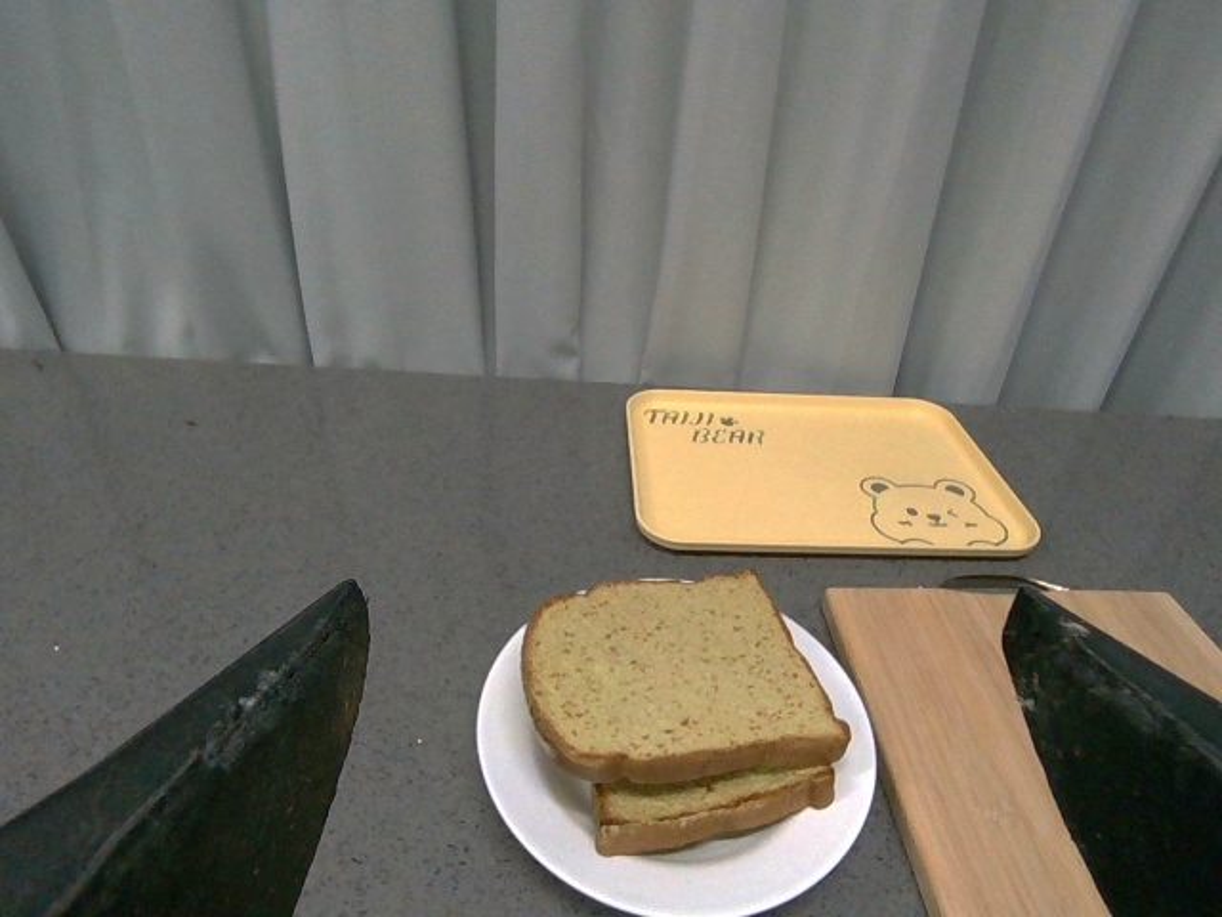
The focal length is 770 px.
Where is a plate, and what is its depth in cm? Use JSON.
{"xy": [732, 877], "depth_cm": 32.2}
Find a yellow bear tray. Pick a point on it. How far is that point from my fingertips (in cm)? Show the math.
Where the fingertips would meet: at (687, 608), depth: about 10.2 cm
Yellow bear tray: at (736, 469), depth: about 64.1 cm
Forward = object depth - fingertip depth = 64.1 - 10.2 = 53.9 cm
Right of the fingertips: about 9.5 cm
Down from the fingertips: about -1.9 cm
Total distance = sqrt(forward^2 + right^2 + down^2) = sqrt(53.9^2 + 9.5^2 + (-1.9)^2) = 54.8 cm
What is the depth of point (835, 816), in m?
0.344
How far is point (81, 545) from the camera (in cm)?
51.6
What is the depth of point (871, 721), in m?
0.410
